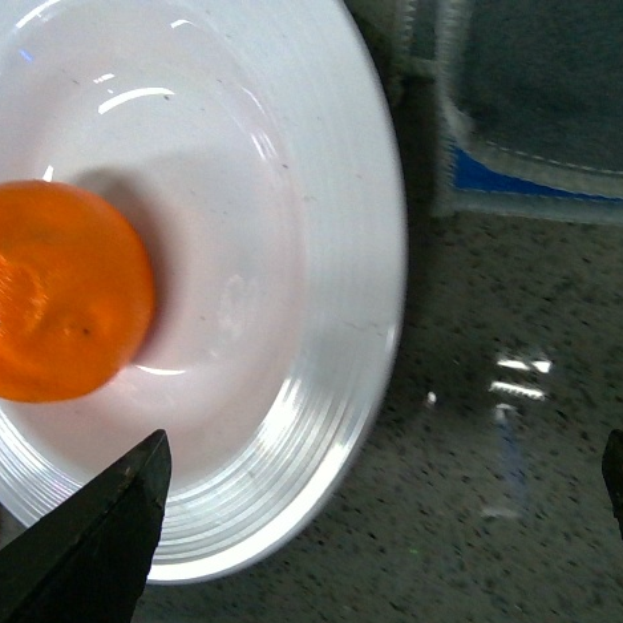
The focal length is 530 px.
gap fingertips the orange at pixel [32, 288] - 0.112 metres
